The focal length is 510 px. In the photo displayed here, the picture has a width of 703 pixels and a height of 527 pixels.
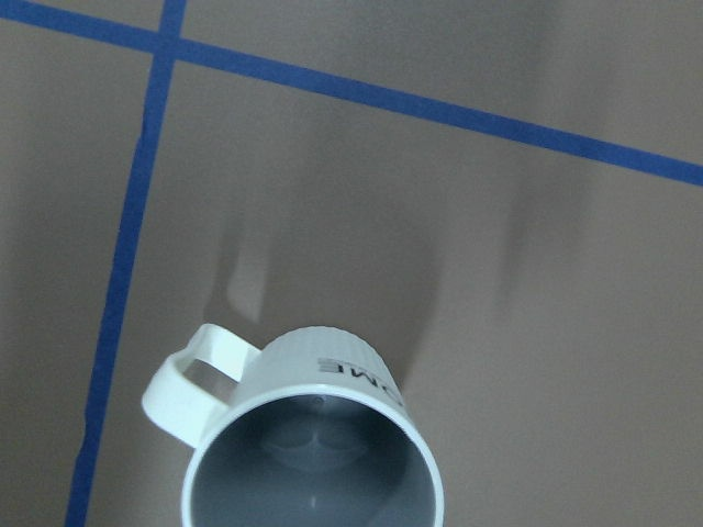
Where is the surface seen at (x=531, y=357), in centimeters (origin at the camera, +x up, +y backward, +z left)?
(-4.9, -26.2, -9.2)

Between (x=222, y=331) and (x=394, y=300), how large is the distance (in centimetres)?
8.5

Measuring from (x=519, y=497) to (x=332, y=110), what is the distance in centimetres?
22.3

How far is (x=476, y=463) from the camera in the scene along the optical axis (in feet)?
0.88

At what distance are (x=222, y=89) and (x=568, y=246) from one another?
0.613ft

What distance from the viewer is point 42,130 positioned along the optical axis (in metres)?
0.24

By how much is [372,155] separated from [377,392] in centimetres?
12.5

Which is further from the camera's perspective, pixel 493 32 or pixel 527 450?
pixel 527 450

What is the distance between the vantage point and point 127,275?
0.810 feet

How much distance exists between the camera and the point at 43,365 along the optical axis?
9.81 inches

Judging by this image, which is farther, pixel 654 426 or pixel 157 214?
pixel 654 426

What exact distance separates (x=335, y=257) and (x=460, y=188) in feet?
0.23

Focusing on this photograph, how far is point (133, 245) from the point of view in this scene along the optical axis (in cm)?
24.5

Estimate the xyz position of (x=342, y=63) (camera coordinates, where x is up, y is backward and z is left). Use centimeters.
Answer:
(9.5, -24.2, 0.5)

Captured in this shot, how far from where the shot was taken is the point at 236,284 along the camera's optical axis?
250mm

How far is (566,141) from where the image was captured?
0.25 meters

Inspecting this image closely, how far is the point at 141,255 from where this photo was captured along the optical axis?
0.25m

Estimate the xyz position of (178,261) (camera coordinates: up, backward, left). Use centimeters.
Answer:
(0.0, -24.7, 8.5)

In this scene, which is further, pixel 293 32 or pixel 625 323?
pixel 625 323

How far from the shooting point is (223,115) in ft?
0.79

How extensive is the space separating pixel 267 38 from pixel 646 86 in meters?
0.19
